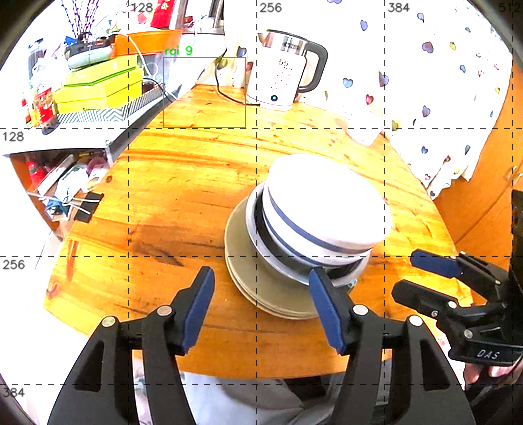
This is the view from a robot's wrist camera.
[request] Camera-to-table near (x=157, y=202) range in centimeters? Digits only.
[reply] 23.3
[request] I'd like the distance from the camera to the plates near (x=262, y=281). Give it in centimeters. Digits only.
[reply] 16.9
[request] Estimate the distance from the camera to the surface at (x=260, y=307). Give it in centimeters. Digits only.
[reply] 17.1
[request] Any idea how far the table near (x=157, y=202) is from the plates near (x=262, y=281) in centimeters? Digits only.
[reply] 16.6
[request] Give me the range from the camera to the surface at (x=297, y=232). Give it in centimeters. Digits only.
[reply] 13.0
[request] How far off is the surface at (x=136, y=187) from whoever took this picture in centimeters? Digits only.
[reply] 24.2
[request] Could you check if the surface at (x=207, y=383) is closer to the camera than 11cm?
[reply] no
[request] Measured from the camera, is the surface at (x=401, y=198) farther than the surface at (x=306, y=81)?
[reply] no
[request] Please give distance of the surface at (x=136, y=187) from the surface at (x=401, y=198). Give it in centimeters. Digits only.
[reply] 52.2
